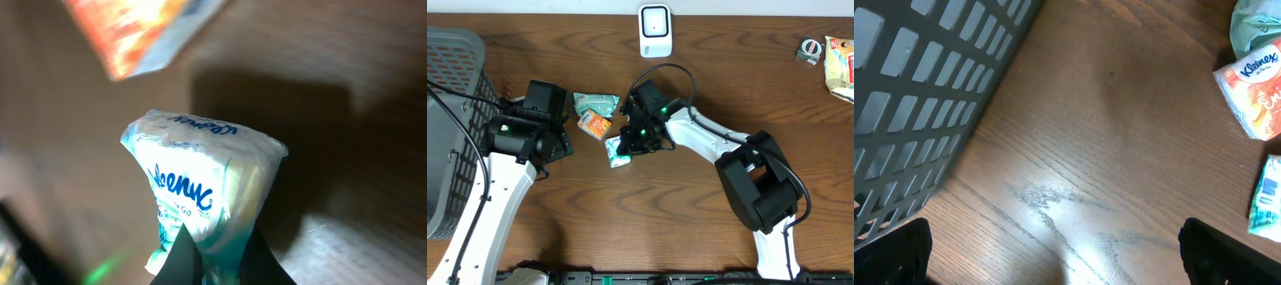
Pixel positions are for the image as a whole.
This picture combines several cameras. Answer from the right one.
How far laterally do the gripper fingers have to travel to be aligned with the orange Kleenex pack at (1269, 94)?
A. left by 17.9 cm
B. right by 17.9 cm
B.

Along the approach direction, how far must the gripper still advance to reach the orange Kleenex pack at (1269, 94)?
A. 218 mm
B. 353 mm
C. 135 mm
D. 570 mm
C.

